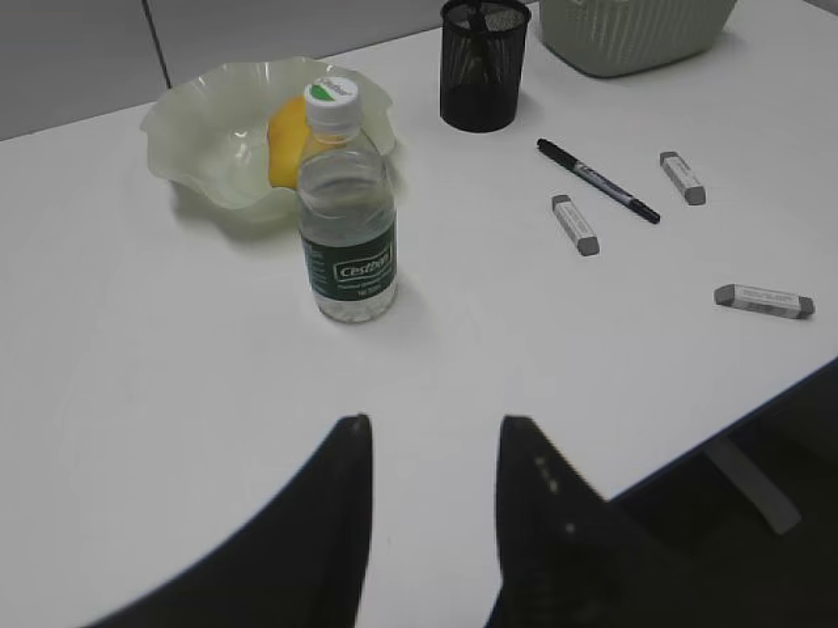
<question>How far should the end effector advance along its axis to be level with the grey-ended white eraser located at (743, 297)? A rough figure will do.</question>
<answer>The approach depth from the fingertips to the grey-ended white eraser located at (743, 297) is about 33 centimetres.</answer>
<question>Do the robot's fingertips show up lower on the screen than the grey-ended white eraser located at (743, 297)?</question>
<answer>Yes.</answer>
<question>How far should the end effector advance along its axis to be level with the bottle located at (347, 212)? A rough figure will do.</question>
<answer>The approach depth from the fingertips to the bottle located at (347, 212) is about 28 centimetres.</answer>
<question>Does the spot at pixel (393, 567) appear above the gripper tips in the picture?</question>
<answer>No.</answer>
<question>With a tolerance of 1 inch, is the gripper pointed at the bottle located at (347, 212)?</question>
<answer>no</answer>
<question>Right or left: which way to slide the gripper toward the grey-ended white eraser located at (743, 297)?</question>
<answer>The grey-ended white eraser located at (743, 297) lies to the gripper's right.</answer>
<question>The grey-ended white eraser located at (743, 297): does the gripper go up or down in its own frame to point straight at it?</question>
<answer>To aim directly at the grey-ended white eraser located at (743, 297), the end effector must shift, in its own frame, down.</answer>
